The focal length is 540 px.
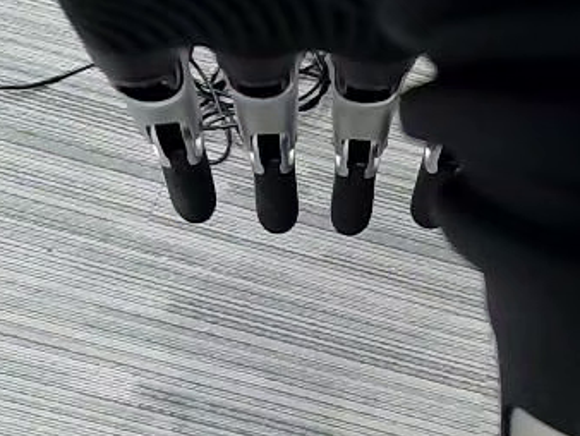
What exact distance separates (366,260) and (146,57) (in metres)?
0.595

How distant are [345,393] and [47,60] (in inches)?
23.87

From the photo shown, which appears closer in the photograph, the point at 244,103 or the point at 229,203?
the point at 244,103

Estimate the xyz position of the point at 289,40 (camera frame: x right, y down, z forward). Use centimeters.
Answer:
(0.0, -2.5, 8.5)

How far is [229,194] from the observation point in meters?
0.722

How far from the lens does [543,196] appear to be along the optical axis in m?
0.063

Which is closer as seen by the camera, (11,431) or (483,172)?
(483,172)

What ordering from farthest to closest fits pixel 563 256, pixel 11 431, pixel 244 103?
pixel 11 431 > pixel 244 103 > pixel 563 256

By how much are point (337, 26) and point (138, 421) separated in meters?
0.574

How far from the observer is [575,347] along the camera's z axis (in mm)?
66

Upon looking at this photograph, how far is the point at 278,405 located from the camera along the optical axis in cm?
58.1

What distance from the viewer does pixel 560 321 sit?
67 mm

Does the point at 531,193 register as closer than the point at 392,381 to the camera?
Yes

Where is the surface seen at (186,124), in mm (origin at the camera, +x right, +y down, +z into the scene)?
(-27, -24, 156)

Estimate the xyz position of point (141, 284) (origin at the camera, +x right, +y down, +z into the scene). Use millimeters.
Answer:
(-173, 80, 654)

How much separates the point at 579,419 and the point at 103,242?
664 millimetres

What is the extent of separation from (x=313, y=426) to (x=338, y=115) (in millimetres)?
489

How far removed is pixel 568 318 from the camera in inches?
2.58

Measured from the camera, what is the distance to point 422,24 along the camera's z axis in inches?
2.53

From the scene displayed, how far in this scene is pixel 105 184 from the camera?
72.3 cm

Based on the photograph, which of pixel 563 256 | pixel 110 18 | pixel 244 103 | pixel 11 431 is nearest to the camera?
pixel 563 256

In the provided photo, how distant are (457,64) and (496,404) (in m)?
0.614

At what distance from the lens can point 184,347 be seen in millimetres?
616
